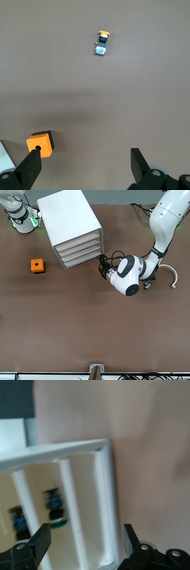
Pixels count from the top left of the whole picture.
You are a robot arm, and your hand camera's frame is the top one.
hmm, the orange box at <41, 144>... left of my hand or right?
left
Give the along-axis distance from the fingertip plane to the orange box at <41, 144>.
around 37.2cm
